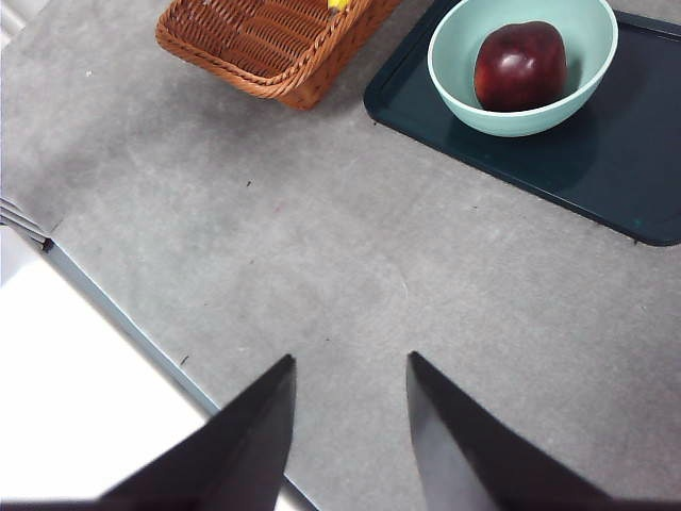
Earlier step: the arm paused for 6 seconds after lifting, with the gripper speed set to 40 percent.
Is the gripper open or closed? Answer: The gripper is open.
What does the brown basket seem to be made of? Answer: It seems to be made of woven wicker.
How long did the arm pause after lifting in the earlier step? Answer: 6 seconds
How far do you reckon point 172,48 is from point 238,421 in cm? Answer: Roughly 43.5 cm in a straight line.
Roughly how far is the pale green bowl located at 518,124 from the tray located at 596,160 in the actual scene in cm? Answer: Close to 6.9 cm.
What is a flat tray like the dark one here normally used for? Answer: Carrying or holding items
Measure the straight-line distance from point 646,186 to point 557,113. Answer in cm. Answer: Straight line: 7.9 cm.
